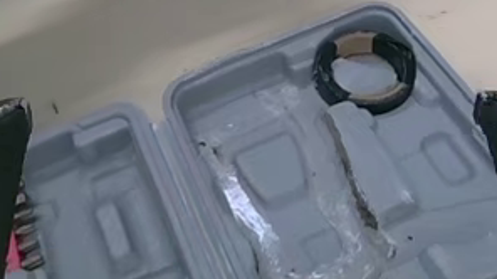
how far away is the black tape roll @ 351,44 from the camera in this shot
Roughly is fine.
Roughly 309 millimetres.
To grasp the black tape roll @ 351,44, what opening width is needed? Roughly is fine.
Roughly 44 millimetres.
